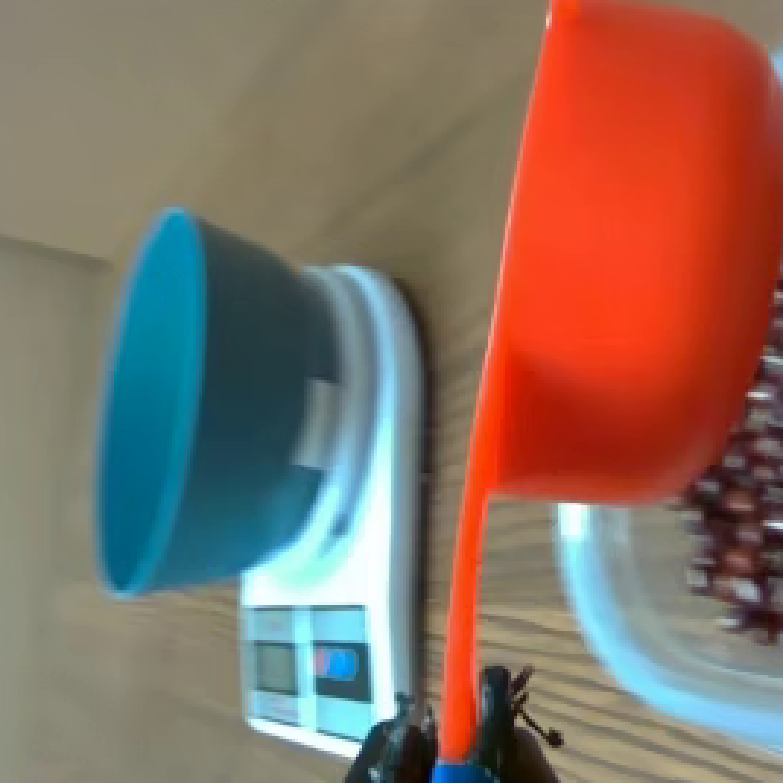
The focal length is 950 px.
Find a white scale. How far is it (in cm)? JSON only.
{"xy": [328, 594], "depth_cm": 41.1}
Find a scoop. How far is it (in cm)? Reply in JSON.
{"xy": [647, 211], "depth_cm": 8.5}
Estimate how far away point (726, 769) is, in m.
0.25
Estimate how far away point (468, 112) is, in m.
0.42
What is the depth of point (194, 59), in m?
0.68
